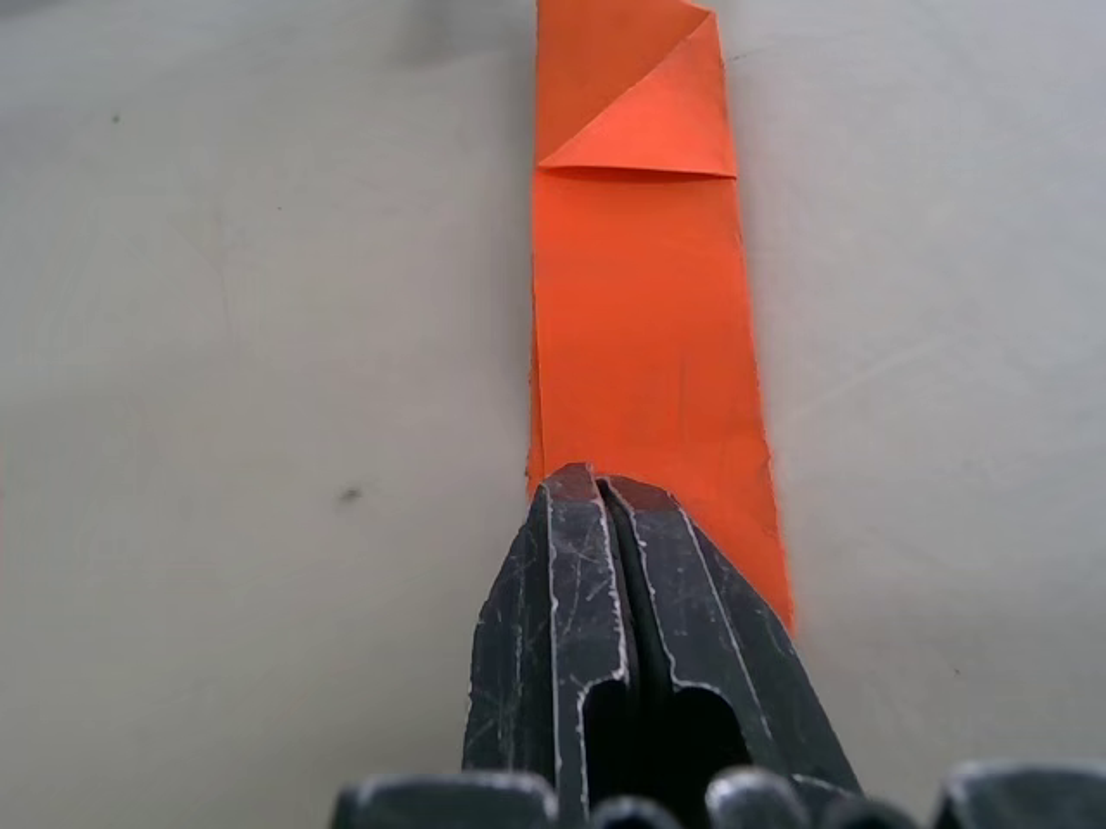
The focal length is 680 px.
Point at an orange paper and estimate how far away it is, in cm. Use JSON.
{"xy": [647, 392], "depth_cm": 10.6}
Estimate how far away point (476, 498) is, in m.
0.106
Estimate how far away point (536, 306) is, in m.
0.114
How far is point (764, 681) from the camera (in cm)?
6.1
